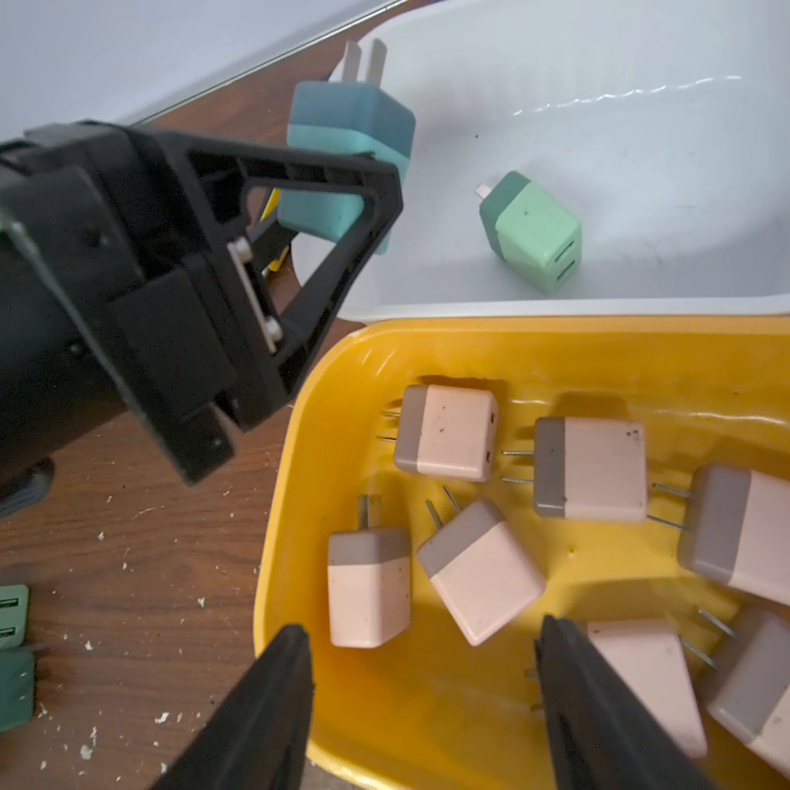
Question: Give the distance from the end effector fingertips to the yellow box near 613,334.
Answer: Around 12.3 cm

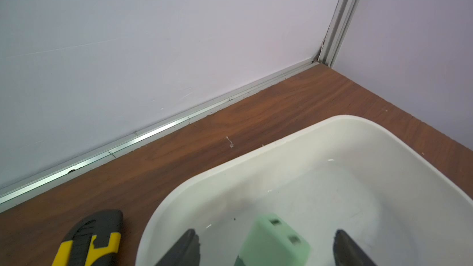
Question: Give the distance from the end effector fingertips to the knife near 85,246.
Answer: Around 14.8 cm

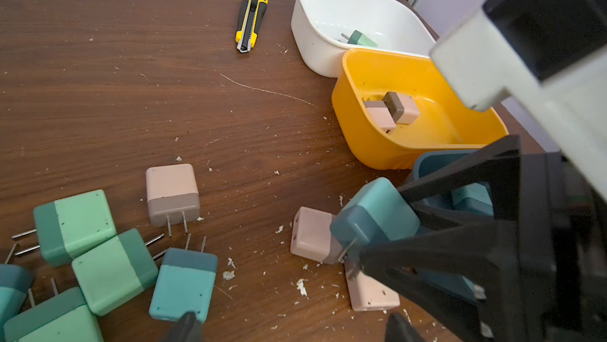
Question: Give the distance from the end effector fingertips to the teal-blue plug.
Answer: Around 14.3 cm

